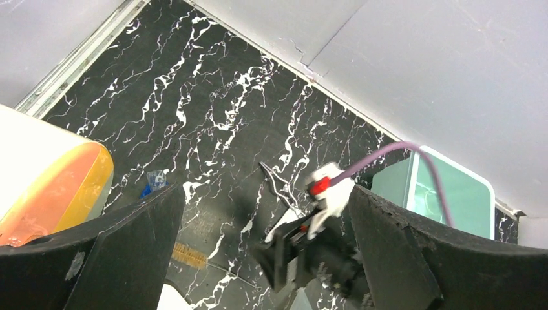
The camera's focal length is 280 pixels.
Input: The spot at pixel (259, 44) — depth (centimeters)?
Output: 62.7 cm
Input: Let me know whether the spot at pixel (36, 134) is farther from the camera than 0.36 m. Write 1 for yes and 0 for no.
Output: 0
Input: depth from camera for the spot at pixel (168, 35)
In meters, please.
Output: 0.556 m
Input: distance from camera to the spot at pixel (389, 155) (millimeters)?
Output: 681 mm
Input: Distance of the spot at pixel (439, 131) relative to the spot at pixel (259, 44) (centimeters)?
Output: 46.8 cm
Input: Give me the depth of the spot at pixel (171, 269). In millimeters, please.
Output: 451 mm
